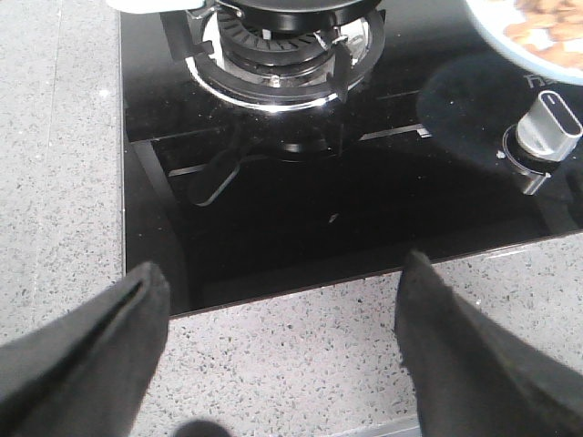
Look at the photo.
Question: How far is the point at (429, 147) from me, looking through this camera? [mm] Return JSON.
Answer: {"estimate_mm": 349}

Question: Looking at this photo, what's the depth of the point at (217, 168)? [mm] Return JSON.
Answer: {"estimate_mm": 344}

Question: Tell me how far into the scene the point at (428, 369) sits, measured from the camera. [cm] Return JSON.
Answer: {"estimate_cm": 9.6}

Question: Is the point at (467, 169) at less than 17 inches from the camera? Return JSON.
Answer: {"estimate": true}

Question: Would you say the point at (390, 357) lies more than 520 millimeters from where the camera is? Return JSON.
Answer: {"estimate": false}

